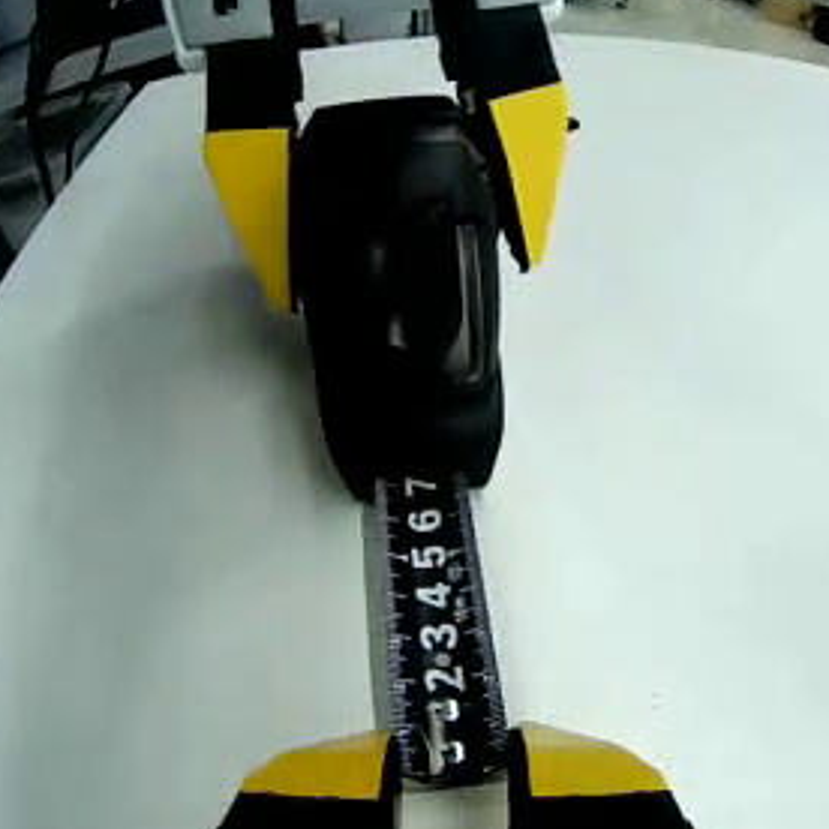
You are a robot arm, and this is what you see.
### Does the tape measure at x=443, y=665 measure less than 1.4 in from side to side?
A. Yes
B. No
A

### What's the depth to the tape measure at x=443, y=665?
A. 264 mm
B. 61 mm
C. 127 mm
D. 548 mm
C

